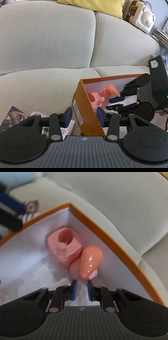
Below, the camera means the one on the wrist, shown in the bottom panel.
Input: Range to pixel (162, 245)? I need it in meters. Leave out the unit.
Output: 0.232
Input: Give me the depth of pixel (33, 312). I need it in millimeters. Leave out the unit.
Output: 47
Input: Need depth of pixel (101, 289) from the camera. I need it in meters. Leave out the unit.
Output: 0.093
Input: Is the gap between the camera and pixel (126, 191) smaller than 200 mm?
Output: no
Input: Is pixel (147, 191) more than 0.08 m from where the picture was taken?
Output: yes
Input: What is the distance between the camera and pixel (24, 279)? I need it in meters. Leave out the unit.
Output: 0.167
